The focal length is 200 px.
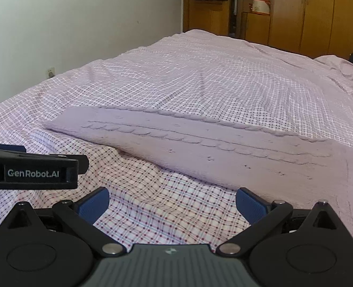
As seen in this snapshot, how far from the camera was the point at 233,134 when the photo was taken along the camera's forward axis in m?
0.299

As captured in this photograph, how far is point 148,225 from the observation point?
0.171m

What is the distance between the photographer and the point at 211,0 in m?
2.588

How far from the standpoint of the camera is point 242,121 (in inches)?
13.12

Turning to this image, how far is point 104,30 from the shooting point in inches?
72.41

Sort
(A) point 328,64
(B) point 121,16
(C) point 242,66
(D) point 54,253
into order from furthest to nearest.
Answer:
1. (B) point 121,16
2. (A) point 328,64
3. (C) point 242,66
4. (D) point 54,253

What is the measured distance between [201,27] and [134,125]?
341.4 cm

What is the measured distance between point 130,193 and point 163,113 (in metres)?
0.173

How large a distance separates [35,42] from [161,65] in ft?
4.757

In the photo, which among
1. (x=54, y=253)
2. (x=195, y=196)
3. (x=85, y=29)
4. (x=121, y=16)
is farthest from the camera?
(x=121, y=16)

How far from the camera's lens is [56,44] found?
1.402 metres

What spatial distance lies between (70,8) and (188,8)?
7.861ft

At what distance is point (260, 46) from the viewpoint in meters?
1.085

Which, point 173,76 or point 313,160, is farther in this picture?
point 173,76

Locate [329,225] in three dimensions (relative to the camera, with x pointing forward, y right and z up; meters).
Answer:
(0.062, 0.068, -0.036)

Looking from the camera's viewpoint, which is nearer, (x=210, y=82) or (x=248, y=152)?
(x=248, y=152)

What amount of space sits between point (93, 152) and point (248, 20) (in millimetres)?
3031

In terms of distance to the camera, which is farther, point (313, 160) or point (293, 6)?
point (293, 6)

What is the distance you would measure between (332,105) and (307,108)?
0.488ft

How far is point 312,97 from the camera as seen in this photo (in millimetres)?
471

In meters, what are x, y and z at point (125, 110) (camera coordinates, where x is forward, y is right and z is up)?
(0.343, -0.090, 0.059)

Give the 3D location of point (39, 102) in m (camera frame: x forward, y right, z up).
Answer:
(0.352, -0.300, 0.089)

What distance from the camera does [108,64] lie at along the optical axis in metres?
0.564
